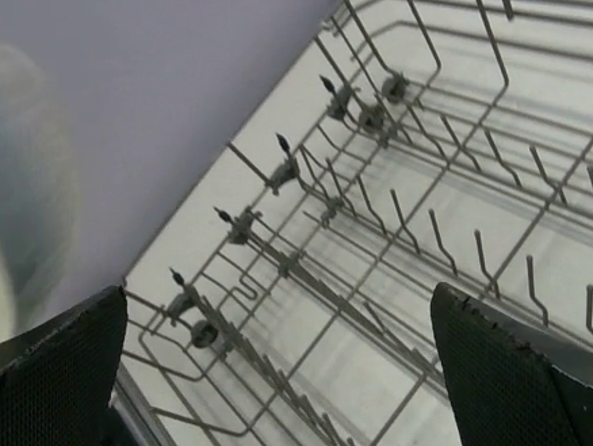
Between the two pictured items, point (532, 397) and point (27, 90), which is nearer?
point (532, 397)

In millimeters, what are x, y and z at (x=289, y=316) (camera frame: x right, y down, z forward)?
(-9, 105, 598)

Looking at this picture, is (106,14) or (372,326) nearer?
(372,326)

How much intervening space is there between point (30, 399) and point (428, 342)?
44.5 cm

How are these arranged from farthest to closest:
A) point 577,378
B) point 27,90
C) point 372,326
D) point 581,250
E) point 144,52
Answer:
point 144,52, point 372,326, point 581,250, point 27,90, point 577,378

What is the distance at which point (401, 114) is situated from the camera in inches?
25.56

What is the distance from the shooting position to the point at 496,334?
105 mm

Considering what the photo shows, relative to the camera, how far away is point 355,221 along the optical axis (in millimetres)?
606

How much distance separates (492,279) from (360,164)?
0.226 m

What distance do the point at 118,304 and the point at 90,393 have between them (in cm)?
2.7

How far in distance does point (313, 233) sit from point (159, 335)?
21.9 cm

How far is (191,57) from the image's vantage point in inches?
30.60

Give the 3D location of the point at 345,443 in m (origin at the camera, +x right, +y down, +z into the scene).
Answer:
(0.045, 0.204, 0.492)

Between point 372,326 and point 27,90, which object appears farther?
point 372,326

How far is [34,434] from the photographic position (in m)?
0.091

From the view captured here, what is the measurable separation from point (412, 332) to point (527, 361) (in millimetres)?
430

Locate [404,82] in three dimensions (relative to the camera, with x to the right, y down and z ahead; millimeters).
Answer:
(132, -173, 658)

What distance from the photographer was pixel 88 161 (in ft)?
2.434

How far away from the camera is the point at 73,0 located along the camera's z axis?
0.647 metres

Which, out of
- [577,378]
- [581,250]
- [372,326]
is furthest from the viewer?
[372,326]

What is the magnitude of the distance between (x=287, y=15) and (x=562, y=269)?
589 millimetres

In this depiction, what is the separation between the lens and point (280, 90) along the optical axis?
809 millimetres

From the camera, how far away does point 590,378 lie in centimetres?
8.2
